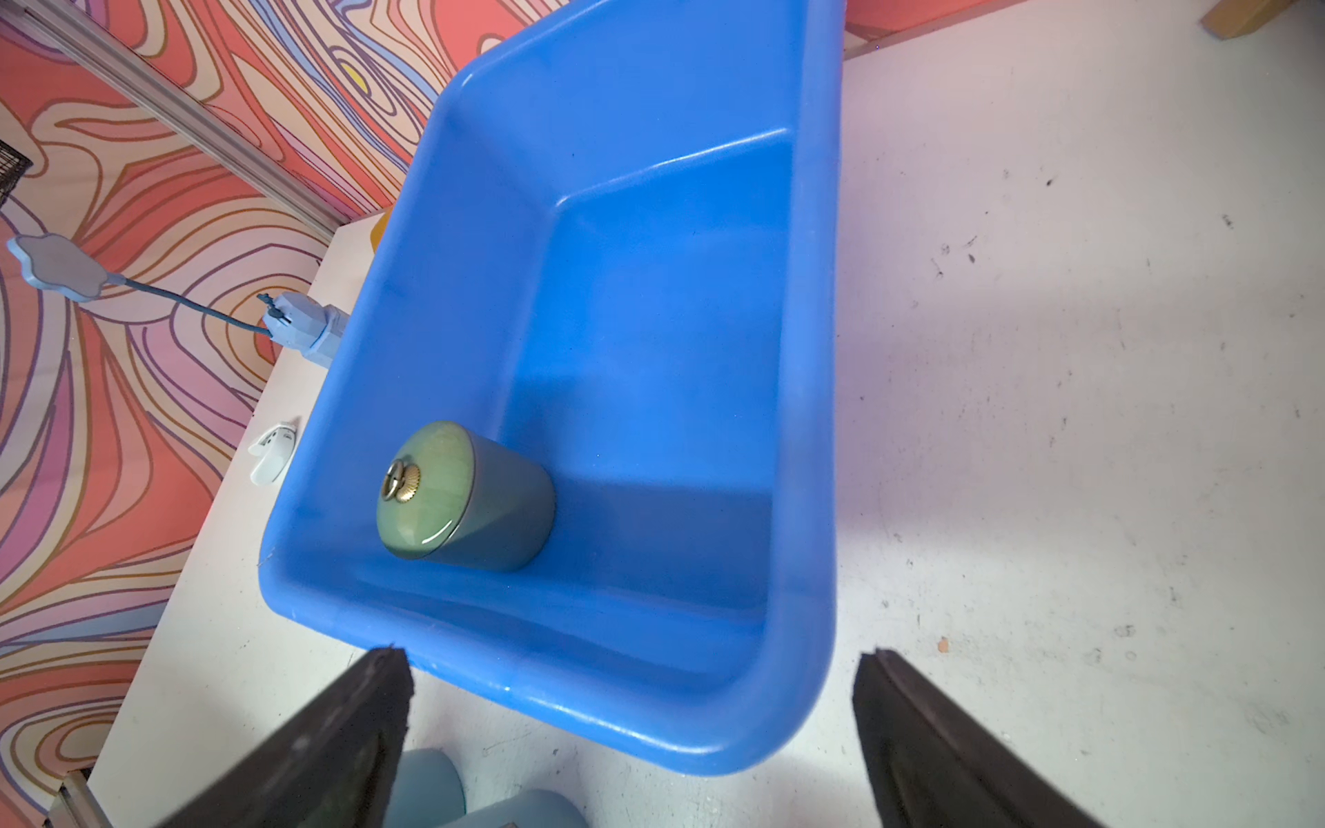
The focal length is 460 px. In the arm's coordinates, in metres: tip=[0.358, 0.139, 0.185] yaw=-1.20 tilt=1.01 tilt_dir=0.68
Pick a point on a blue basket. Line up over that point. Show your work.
Blue basket: at (604, 251)
Spot straight below the gripper: (722, 675)
Gap right in the picture ≈ -0.120 m
Gap up in the picture ≈ 0.310 m
Picture right, in the arm's axes = (cos(yaw), sin(yaw)) = (cos(-1.20), sin(-1.20)) = (0.362, -0.932)
Picture up, in the arm's axes = (-sin(yaw), cos(yaw)) = (0.932, 0.362)
Move = gap right × picture right + gap up × picture up = -0.120 × (0.362, -0.932) + 0.310 × (0.932, 0.362) = (0.245, 0.224) m
Goal = tip + move = (0.358, 0.139) + (0.245, 0.224) = (0.603, 0.363) m
Distance to move = √(0.245² + 0.224²) = 0.332 m
Lined up to begin with (within 0.02 m)? 0.332 ≥ 0.02, so no
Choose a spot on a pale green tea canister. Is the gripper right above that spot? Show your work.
Pale green tea canister: at (466, 501)
Spot straight below the gripper: (722, 675)
Gap right in the picture ≈ -0.155 m
Gap up in the picture ≈ 0.079 m
Picture right, in the arm's axes = (cos(yaw), sin(yaw)) = (cos(-1.20), sin(-1.20)) = (0.362, -0.932)
Picture up, in the arm's axes = (-sin(yaw), cos(yaw)) = (0.932, 0.362)
Move = gap right × picture right + gap up × picture up = -0.155 × (0.362, -0.932) + 0.079 × (0.932, 0.362) = (0.018, 0.173) m
Goal = tip + move = (0.358, 0.139) + (0.018, 0.173) = (0.376, 0.312) m
Distance to move = √(0.018² + 0.173²) = 0.174 m
Lined up (within 0.02 m)? 0.174 ≥ 0.02, so no
